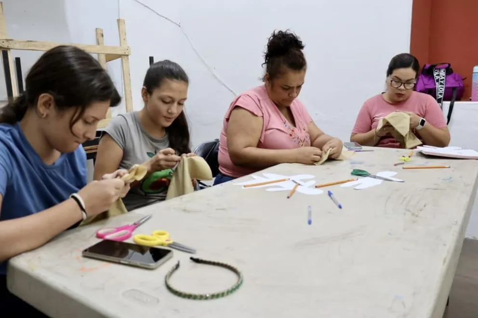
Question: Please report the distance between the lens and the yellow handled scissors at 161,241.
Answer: 100.8cm

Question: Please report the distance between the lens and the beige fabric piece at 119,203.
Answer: 120.6cm

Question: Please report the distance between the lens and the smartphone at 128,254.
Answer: 95.6cm

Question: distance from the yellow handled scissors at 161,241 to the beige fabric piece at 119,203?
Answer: 23.9cm

